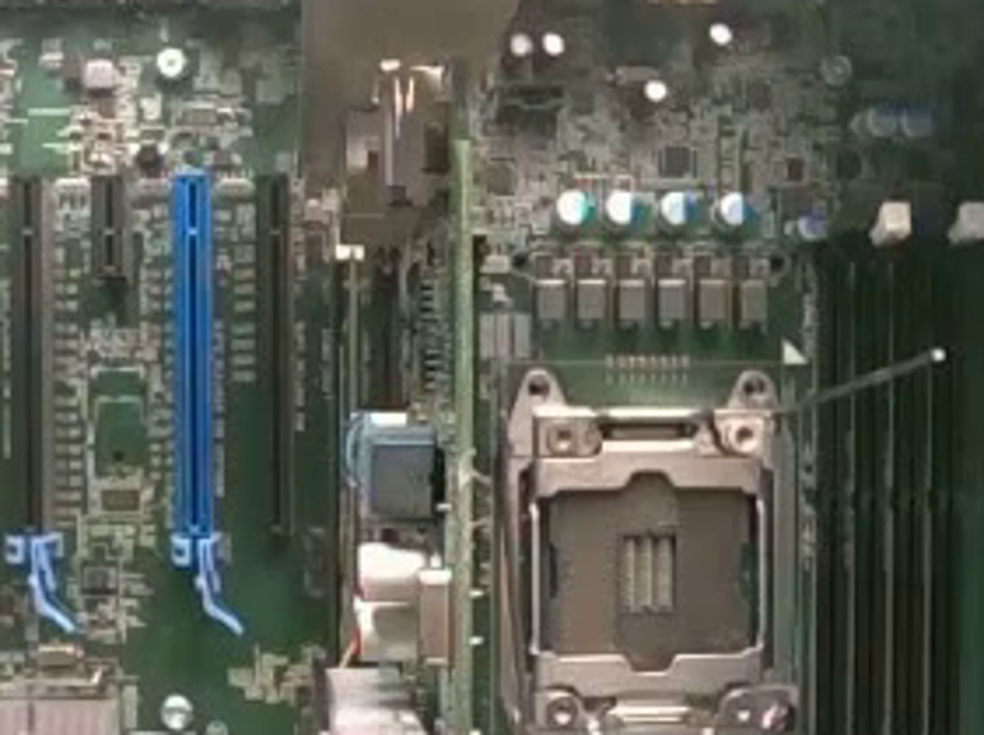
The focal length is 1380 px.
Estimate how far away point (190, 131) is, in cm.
34.8
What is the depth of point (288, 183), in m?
0.348
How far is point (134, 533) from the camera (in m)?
0.351
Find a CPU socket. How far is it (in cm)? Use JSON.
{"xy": [639, 558], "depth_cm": 35.2}
